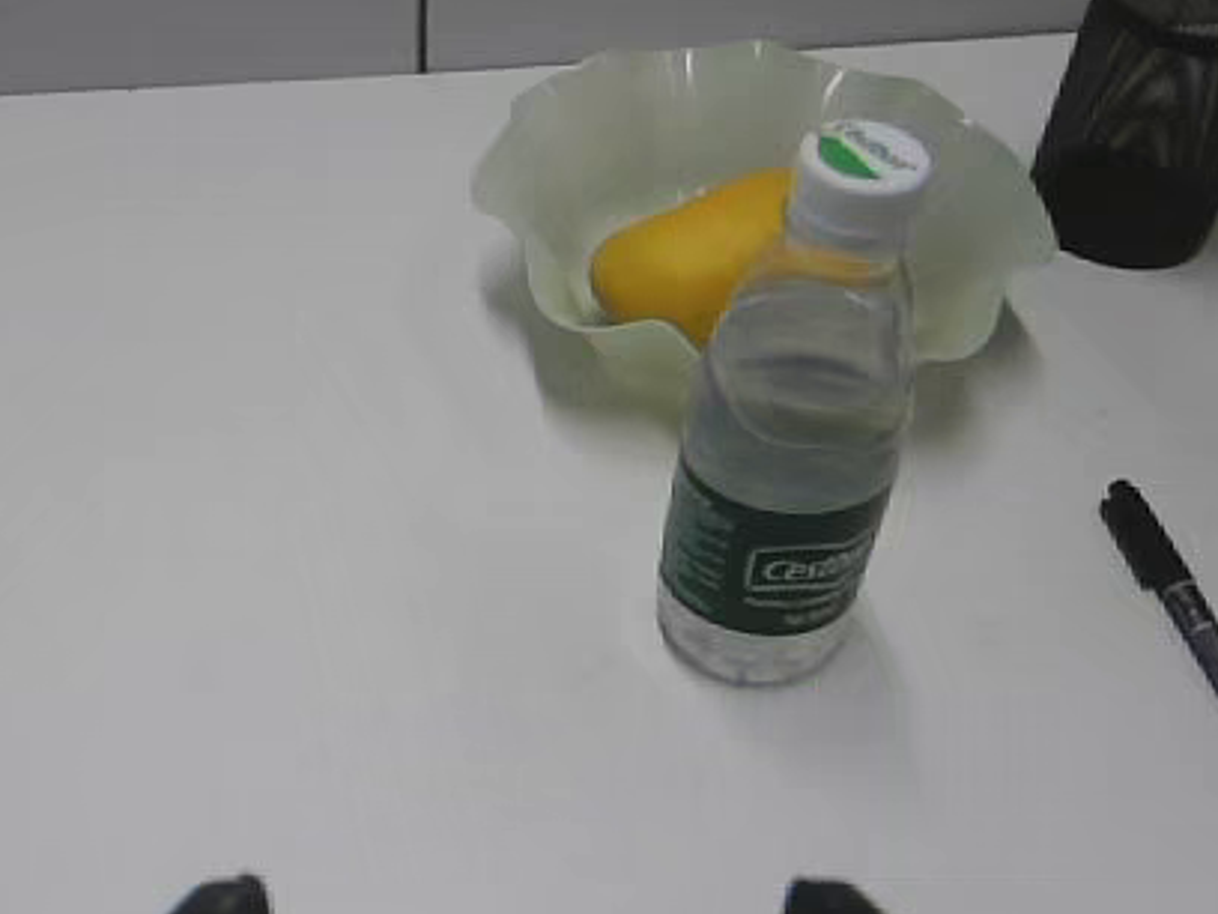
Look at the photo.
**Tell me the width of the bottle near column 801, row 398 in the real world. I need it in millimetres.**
Approximately 56 mm

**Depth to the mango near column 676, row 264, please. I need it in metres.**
Approximately 0.528 m

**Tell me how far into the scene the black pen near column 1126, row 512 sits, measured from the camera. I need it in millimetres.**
Approximately 502 mm

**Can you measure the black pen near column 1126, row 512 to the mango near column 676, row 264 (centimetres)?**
Approximately 17.7 cm

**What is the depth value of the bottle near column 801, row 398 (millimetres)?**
Approximately 374 mm

